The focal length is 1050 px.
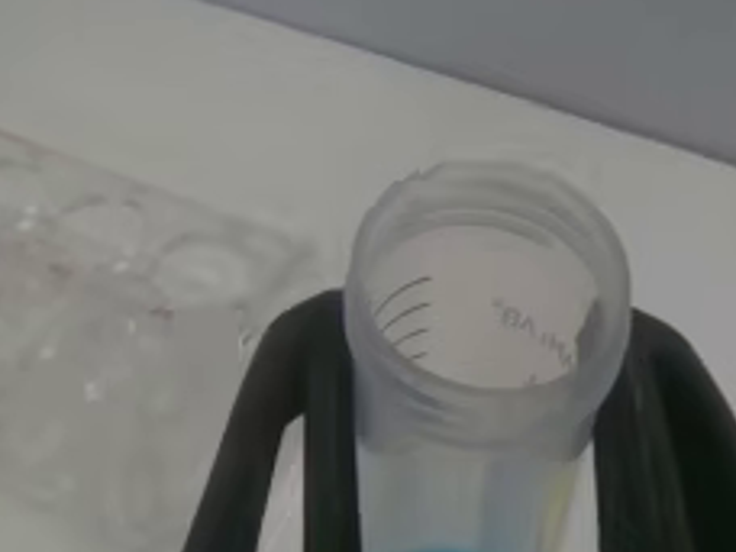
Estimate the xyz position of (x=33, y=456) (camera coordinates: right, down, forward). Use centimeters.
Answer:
(-10.9, 6.0, 34.1)

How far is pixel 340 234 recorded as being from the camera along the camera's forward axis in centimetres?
41.1

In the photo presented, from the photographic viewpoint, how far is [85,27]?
50.6cm

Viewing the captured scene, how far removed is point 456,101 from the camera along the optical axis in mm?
463

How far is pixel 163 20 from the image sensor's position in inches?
20.05

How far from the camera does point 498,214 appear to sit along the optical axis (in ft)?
0.395

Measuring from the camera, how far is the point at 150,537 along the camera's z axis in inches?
12.57

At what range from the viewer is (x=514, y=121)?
0.454 m

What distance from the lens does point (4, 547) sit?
31.8 centimetres

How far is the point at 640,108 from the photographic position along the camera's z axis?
1.435ft
